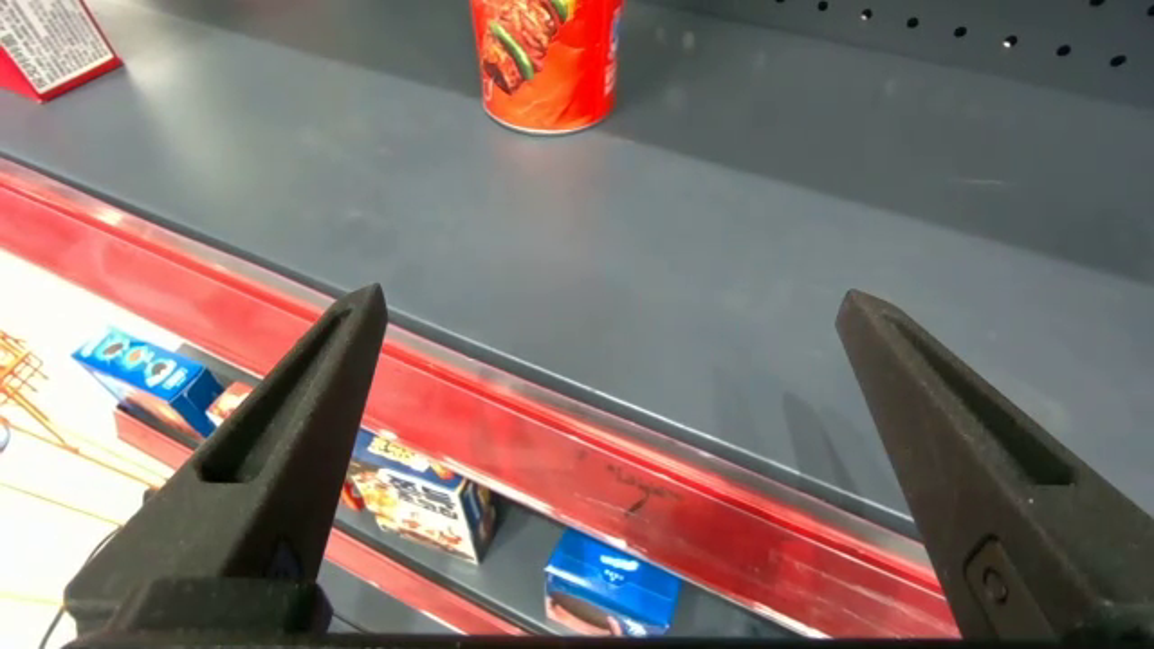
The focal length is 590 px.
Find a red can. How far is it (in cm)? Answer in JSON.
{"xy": [547, 38], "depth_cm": 23.6}
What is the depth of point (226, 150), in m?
0.245
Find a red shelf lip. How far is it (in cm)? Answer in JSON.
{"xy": [812, 566], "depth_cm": 15.8}
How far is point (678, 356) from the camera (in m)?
0.183
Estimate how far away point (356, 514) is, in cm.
53.6
